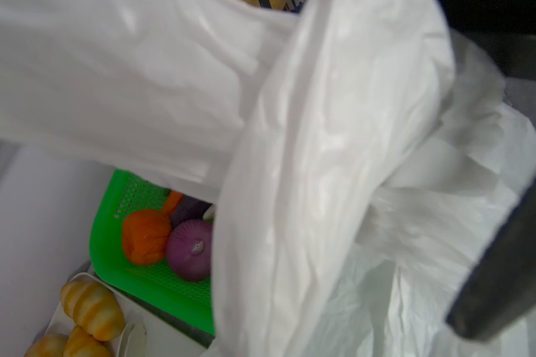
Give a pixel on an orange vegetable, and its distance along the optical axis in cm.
(145, 242), 36.2 centimeters

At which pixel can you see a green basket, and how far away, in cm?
(154, 284), 33.3 centimeters

